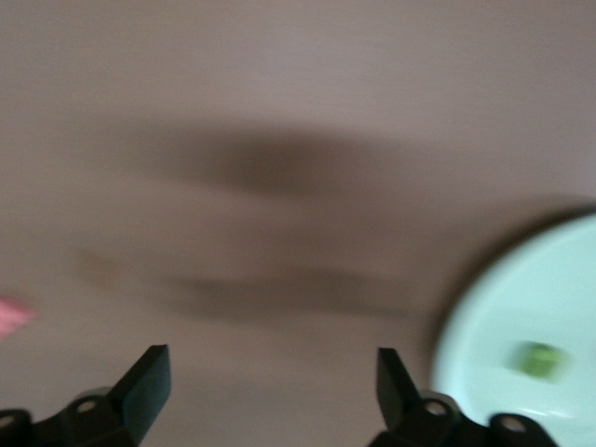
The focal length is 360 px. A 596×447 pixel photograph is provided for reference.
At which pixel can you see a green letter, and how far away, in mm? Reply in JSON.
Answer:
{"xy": [539, 360], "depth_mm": 232}

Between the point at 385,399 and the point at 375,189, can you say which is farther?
the point at 375,189

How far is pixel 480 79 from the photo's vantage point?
0.19m

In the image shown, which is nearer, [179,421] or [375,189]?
[375,189]

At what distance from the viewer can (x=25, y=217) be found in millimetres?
221

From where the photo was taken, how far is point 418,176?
206 millimetres

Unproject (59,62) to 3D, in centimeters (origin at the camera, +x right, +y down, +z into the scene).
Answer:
(-13.2, -8.8, 19.5)

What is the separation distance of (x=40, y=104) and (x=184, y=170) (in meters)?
0.09

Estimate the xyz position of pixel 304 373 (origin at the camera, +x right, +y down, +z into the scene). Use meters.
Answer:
(0.003, 0.103, 0.249)

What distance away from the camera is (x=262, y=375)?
250mm

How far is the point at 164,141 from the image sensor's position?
205 millimetres

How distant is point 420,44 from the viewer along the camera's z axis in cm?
18.6

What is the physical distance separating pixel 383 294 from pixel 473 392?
9.3 centimetres

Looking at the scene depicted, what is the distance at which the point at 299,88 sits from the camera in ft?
0.64

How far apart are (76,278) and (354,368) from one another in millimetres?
194

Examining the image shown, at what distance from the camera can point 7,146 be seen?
20.9 cm

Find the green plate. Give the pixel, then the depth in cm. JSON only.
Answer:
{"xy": [522, 306], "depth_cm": 22.3}

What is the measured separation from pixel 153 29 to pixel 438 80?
15.3 centimetres
